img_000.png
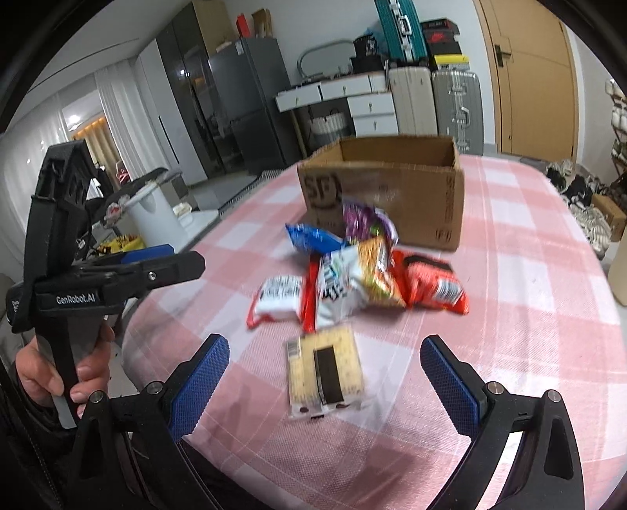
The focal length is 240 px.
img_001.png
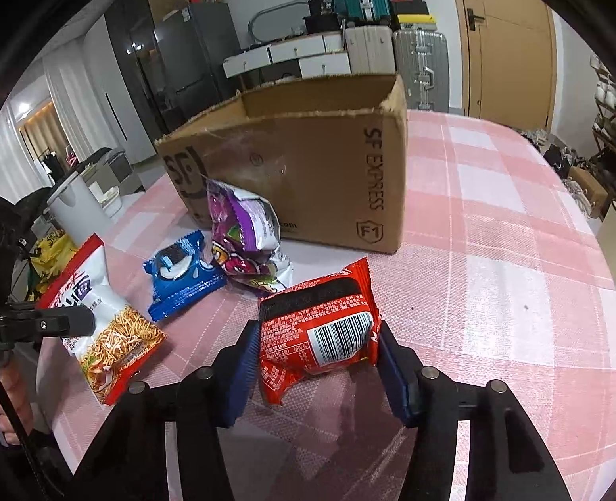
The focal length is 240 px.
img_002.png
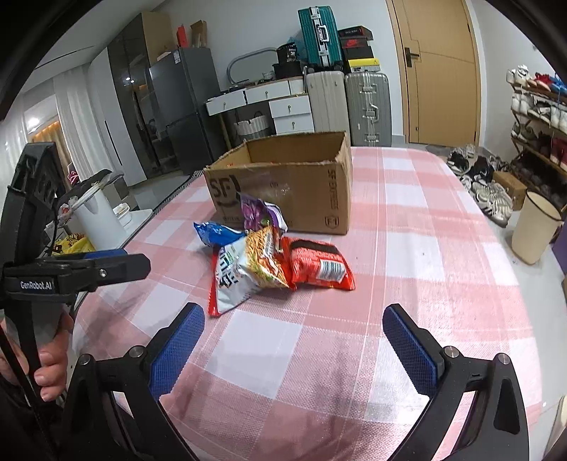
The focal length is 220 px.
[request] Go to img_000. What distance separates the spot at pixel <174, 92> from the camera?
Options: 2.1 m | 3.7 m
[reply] 2.1 m
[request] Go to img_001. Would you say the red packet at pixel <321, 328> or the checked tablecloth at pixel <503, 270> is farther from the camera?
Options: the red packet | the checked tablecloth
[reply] the checked tablecloth
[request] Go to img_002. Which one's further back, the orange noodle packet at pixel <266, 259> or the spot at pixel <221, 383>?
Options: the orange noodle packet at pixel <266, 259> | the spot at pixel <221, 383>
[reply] the orange noodle packet at pixel <266, 259>
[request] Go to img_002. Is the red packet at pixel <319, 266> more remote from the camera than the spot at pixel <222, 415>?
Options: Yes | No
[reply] Yes
